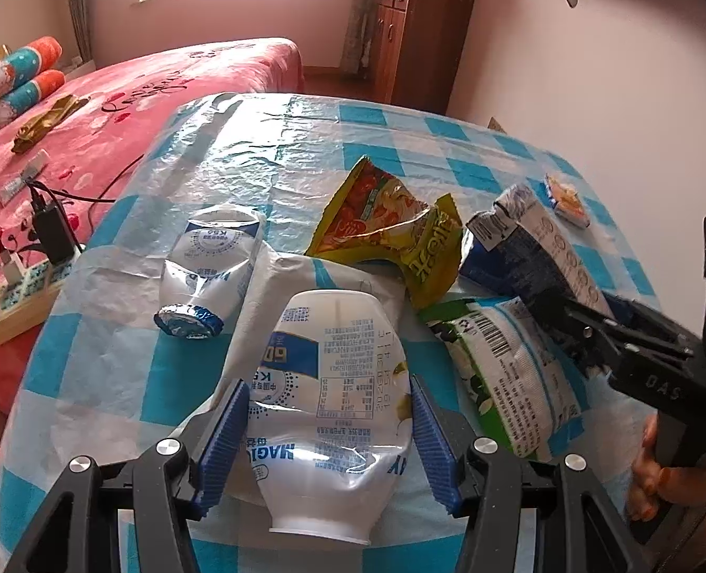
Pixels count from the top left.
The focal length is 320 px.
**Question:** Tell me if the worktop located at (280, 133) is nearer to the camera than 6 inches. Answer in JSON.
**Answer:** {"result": false}

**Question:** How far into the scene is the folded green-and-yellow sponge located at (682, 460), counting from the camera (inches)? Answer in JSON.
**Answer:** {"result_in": null}

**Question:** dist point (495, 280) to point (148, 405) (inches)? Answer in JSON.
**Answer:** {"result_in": 8.8}

